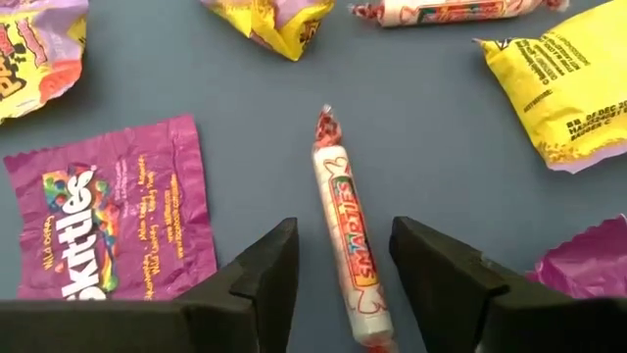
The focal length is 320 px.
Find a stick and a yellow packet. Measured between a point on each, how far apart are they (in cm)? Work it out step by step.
Stick: at (348, 235), depth ≈ 9.8 cm
Yellow packet: at (568, 93), depth ≈ 10.1 cm
Gap across the image ≈ 8.4 cm
Depth gap = 10.1 − 9.8 = 0.3 cm
Distance = √(gap across the image² + depth gap²) = √(8.4² + 0.3²) = 8.4 cm
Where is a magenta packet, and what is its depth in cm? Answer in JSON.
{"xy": [118, 221], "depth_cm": 11.4}
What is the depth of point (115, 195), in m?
0.12
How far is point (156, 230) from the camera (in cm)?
11.2
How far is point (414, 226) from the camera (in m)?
0.09
